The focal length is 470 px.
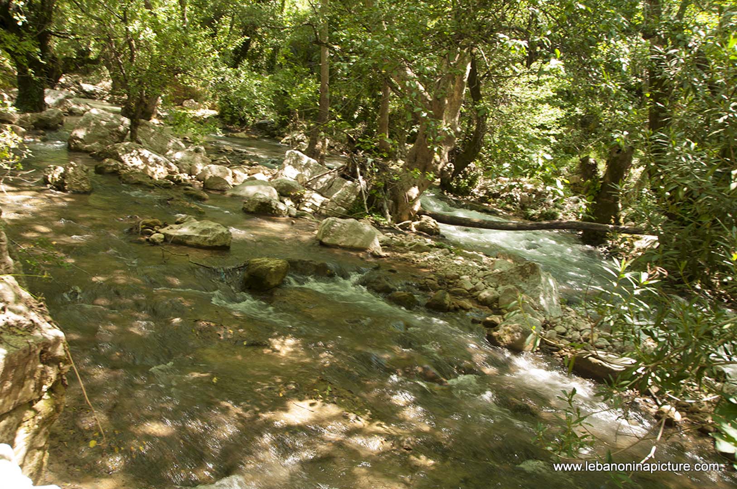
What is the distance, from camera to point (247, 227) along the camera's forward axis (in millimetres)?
8562

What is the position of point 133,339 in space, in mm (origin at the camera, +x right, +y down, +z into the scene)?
(-2106, 853, 4215)

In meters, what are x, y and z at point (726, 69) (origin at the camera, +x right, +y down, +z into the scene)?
(2.28, -1.12, 3.01)

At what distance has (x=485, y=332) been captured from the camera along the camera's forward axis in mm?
6207

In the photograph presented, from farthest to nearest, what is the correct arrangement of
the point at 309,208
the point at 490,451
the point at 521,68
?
1. the point at 309,208
2. the point at 521,68
3. the point at 490,451

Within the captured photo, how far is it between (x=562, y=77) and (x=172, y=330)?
5051 millimetres

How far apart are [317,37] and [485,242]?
23.9ft

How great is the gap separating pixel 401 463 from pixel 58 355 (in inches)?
92.8

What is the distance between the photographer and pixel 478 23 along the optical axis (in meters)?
5.76

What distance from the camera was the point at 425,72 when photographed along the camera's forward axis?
231 inches

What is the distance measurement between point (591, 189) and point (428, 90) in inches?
214

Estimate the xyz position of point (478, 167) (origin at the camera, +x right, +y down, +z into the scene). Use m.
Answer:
(3.77, -2.64, 16.11)

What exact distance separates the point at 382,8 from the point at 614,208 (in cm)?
799

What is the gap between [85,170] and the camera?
895 cm

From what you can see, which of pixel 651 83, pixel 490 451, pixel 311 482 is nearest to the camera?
pixel 311 482

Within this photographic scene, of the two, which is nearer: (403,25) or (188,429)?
(188,429)

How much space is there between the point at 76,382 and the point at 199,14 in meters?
16.4

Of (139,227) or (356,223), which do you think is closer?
(139,227)

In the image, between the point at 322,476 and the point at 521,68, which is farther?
the point at 521,68

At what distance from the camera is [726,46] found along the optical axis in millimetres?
2875

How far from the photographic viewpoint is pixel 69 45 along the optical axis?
1347 cm

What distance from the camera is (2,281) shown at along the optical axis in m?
2.33

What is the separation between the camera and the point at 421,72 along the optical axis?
5.72 m
